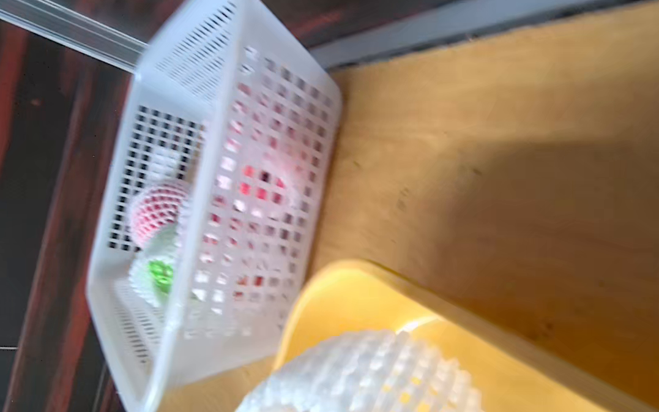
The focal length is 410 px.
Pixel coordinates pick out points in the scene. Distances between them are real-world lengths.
The Euclidean distance from pixel (40, 48) to pixel (500, 208) measures 25 inches.
The depth at pixel (357, 177) is 11 inches.
In this image, the depth of pixel (40, 48) is roughly 23 inches.
The distance separating pixel (616, 3) and pixel (357, 177) is roughly 7 inches.
From the viewpoint of this photo, pixel (94, 24) is 23 inches away.
